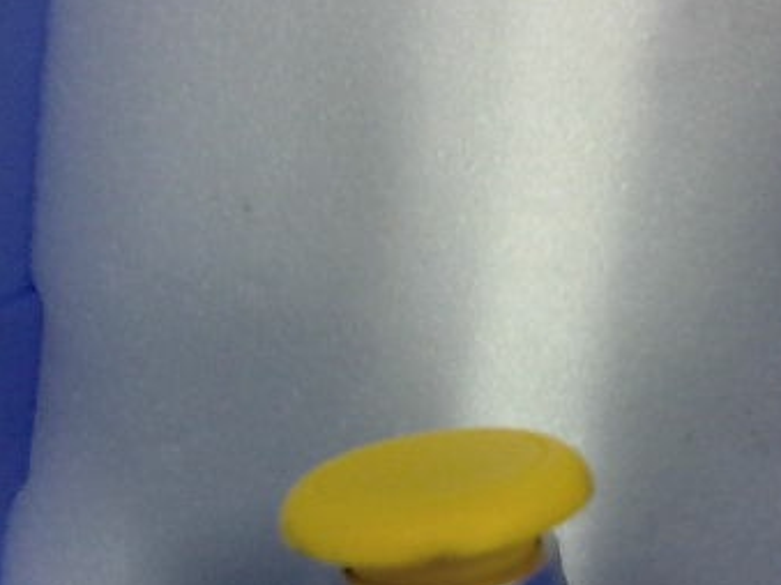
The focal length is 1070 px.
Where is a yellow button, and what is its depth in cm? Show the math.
Location: (438, 512)
Opposite edges: (284, 534), (590, 493)
Apparent size = √((590 - 284)² + (534 - 493)²) = 309 px
Actual size ≈ 4.3 cm
Depth = focal length × actual size / apparent size = 1070 × 4.3 / 309 = 14.9 cm
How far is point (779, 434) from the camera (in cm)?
18.0
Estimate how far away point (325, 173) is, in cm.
17.6
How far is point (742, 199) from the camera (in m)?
0.175
